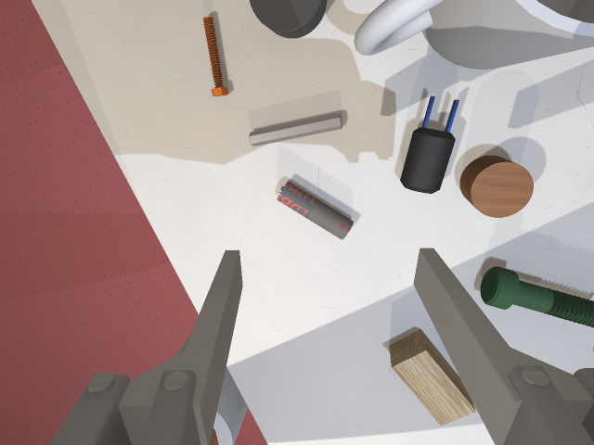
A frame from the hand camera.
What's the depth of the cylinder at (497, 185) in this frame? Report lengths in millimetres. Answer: 190 millimetres
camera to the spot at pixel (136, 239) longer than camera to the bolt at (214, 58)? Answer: yes
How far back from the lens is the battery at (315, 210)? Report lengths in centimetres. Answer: 22.2 centimetres
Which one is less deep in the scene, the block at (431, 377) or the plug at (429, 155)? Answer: the plug
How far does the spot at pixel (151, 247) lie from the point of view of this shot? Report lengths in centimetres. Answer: 104.9 centimetres
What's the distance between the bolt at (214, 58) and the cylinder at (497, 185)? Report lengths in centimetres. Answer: 17.6 centimetres
